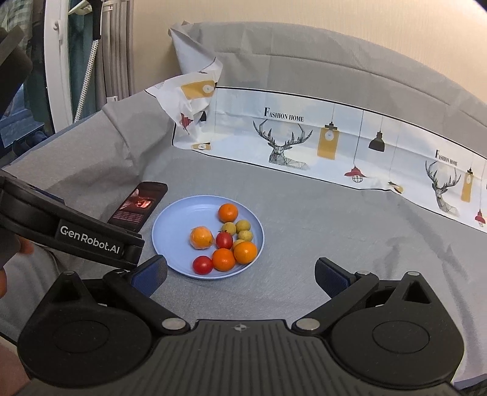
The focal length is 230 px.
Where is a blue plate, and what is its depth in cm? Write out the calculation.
Location: (175, 223)
Opposite edges: (152, 237), (264, 237)
Size in pixels = 264 - 152 = 112 px
Real size ≈ 19.4 cm
Distance = focal length · real size / size in pixels = 230 · 19.4 / 112 = 39.8 cm
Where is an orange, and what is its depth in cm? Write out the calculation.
Location: (224, 260)
Opposite edges: (212, 262), (233, 257)
Size in pixels = √((233 - 212)² + (262 - 257)²) = 22 px
Real size ≈ 3.4 cm
Distance = focal length · real size / size in pixels = 230 · 3.4 / 22 = 35.5 cm
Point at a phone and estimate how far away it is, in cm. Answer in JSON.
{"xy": [136, 209], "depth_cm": 42.7}
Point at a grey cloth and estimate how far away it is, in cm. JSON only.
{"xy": [93, 165], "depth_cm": 35.2}
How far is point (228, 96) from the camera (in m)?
0.68
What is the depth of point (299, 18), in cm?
58.1
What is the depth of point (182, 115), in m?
0.63
